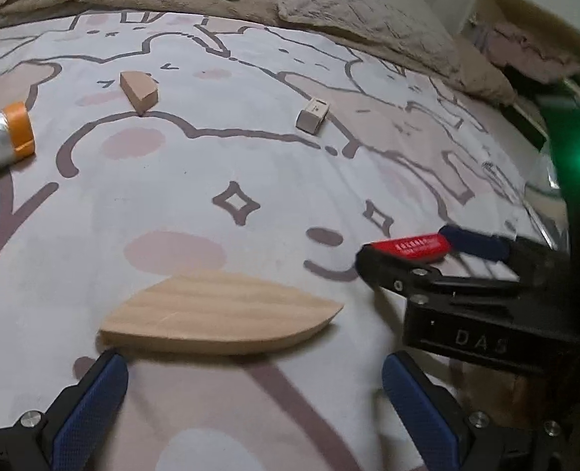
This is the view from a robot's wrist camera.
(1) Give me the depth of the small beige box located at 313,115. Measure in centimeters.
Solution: 25.8cm
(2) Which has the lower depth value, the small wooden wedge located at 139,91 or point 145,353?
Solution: point 145,353
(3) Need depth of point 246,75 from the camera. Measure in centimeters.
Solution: 32.8cm
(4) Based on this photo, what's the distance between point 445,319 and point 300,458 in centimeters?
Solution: 7.6cm
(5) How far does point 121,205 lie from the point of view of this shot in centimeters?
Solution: 14.8cm
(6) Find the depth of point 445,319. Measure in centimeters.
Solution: 10.2cm
